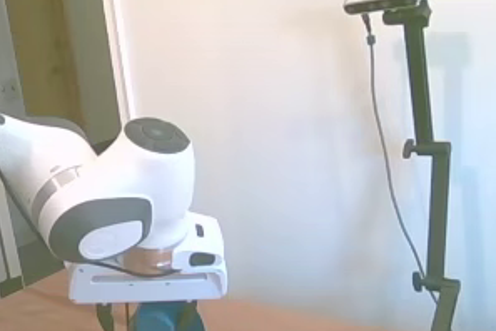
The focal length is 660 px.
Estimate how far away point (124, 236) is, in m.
0.67
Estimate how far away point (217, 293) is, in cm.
82.7
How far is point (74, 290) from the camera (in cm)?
80.1
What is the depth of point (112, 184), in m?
0.65
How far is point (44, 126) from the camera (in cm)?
72.1
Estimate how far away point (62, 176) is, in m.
0.67
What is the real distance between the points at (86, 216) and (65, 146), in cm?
10.0
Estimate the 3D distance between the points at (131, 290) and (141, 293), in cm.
1.4
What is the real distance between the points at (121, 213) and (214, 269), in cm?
18.4
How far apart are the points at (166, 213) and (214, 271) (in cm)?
13.2
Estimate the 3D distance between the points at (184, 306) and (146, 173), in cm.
25.8
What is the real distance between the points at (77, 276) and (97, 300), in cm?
5.0
